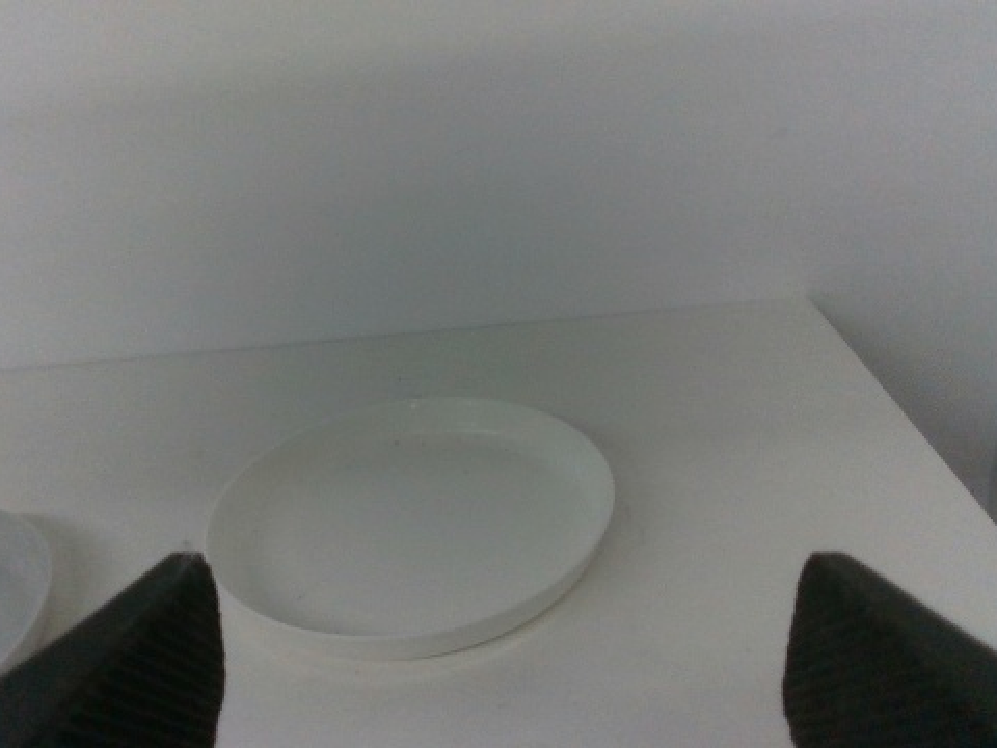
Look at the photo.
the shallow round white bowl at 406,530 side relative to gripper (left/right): left
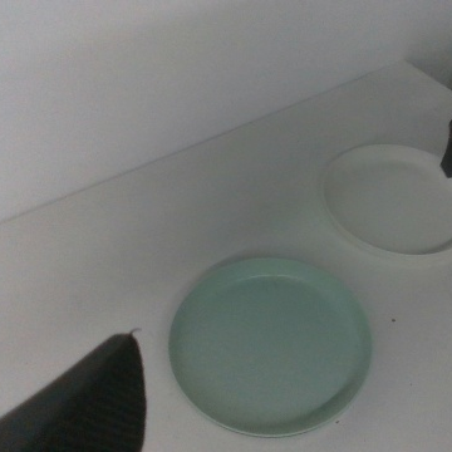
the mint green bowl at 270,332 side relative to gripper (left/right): left
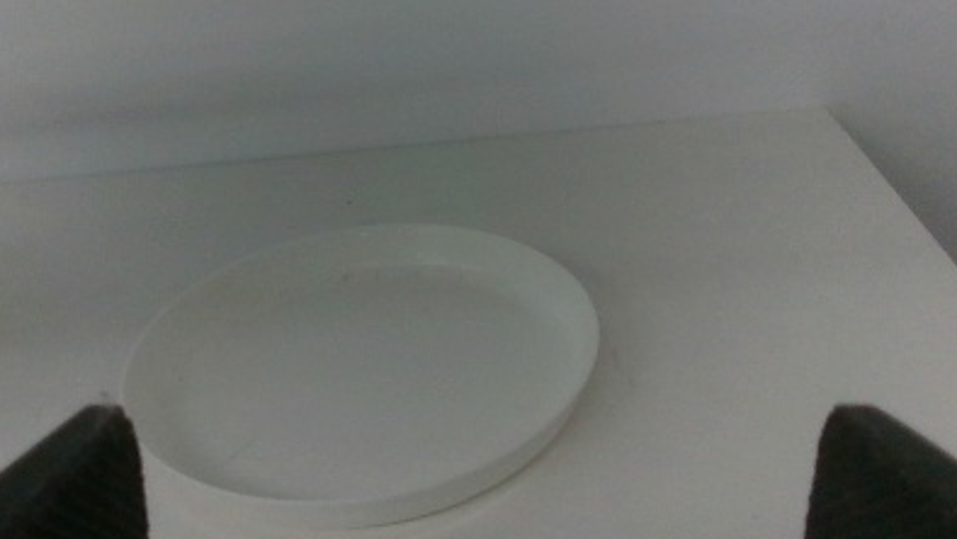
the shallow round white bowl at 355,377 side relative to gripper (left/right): left
